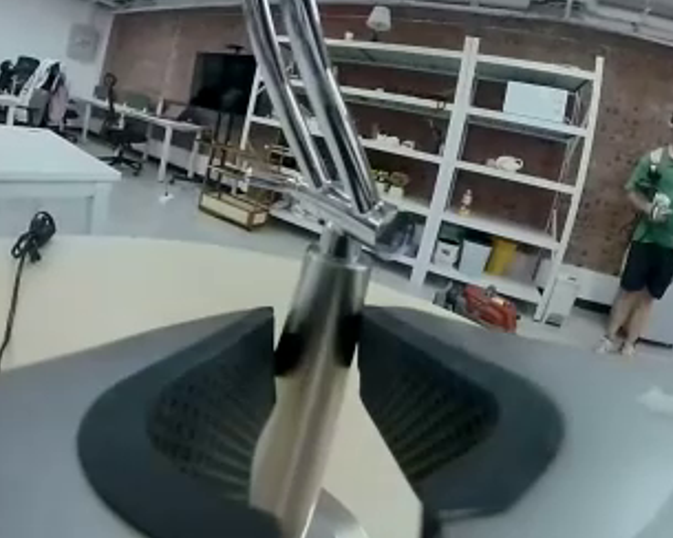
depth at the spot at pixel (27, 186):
0.66 m.
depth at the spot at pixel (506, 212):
3.02 m.
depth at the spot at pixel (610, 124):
2.43 m.
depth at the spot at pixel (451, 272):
2.73 m.
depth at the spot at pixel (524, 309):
2.73 m.
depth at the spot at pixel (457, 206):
3.12 m.
